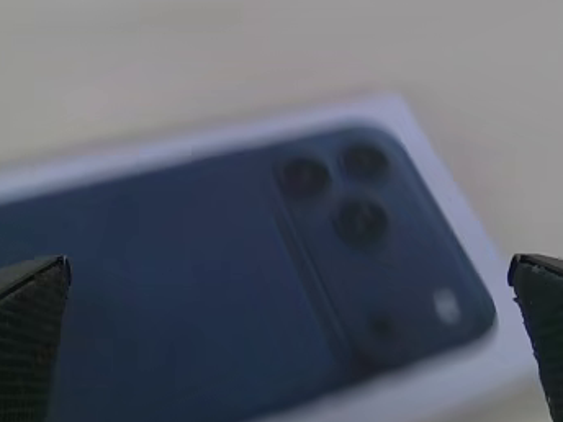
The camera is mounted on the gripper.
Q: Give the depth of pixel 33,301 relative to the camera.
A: 8.2 cm.
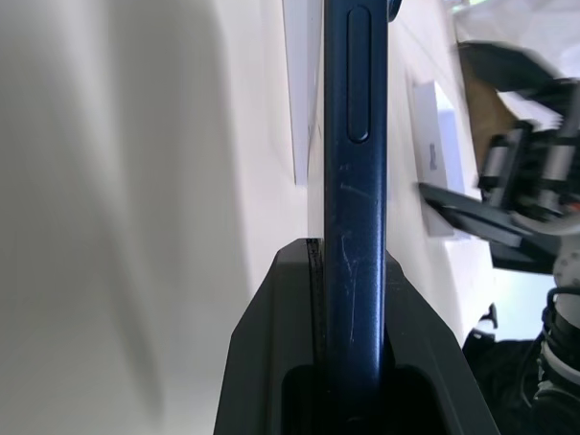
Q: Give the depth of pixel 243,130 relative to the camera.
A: 16.8 cm.
